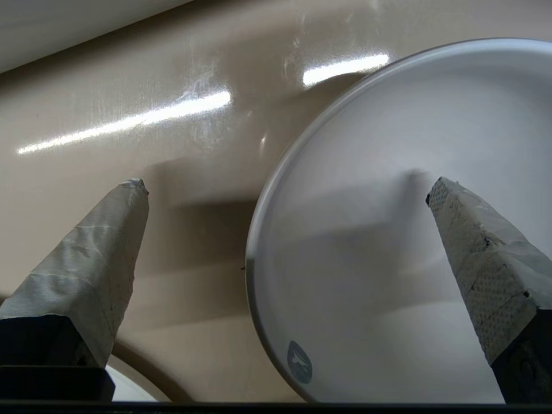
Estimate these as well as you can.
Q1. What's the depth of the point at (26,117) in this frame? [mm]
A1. 151 millimetres

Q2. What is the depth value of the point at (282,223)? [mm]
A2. 128 millimetres

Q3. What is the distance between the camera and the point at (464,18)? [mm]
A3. 150 millimetres

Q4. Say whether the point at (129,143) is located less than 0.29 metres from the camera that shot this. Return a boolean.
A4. true

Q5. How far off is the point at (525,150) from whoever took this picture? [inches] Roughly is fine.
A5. 5 inches

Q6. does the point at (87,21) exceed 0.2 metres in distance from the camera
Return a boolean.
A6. false

